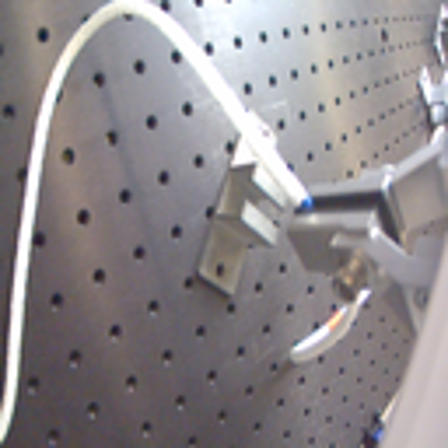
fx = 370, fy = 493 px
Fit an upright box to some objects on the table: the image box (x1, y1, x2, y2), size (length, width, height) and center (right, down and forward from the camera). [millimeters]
metal bracket: [200, 140, 287, 294], [70, 31, 28], [14, -2, 223] mm

